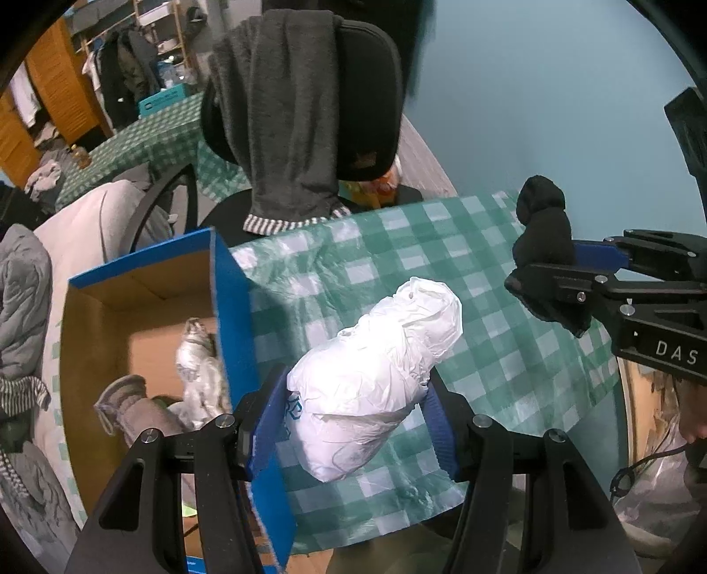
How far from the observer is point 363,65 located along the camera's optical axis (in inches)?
14.00

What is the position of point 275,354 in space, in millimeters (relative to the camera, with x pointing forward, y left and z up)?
(283, 83, -61)

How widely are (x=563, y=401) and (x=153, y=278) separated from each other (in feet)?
1.77

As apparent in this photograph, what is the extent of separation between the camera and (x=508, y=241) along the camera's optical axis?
0.35 meters

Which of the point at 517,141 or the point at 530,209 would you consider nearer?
the point at 530,209

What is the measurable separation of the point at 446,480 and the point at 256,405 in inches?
10.42

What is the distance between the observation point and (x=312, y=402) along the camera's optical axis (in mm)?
86

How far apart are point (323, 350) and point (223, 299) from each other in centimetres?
14.2

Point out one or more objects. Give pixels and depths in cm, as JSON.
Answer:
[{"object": "worktop", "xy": [508, 353], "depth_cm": 29.4}, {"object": "open blue box", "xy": [230, 318], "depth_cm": 21.2}, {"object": "crumpled white plastic bag", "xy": [376, 375], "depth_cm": 8.6}]

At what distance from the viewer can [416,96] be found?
0.75 m

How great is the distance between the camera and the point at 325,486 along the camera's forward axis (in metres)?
0.23

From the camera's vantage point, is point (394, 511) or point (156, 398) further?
point (156, 398)

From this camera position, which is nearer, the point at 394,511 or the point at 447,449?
the point at 447,449

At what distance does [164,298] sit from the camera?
11.41 inches

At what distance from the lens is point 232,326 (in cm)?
21.3

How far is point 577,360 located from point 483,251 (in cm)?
22.2

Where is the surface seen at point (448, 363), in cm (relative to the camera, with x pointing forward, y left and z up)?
(28.8, -11.0, -7.4)

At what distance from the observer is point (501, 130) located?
18.52 inches
